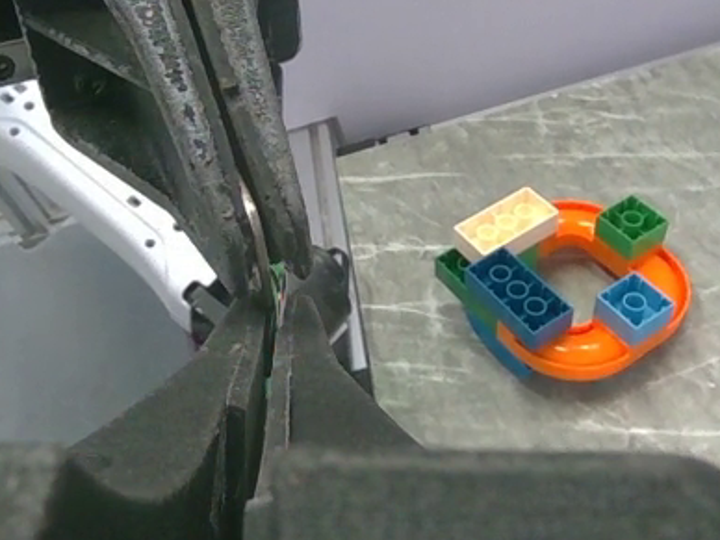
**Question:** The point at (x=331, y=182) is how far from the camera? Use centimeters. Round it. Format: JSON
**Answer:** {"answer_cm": 70}

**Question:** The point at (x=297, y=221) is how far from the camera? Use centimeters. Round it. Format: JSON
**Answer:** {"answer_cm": 12}

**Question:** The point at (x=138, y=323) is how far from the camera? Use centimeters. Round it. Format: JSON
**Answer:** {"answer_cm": 65}

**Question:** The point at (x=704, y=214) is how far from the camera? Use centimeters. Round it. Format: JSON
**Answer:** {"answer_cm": 58}

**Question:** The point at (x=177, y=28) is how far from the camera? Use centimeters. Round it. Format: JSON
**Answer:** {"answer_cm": 12}

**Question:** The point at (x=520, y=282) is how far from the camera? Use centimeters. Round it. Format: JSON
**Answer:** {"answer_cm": 51}

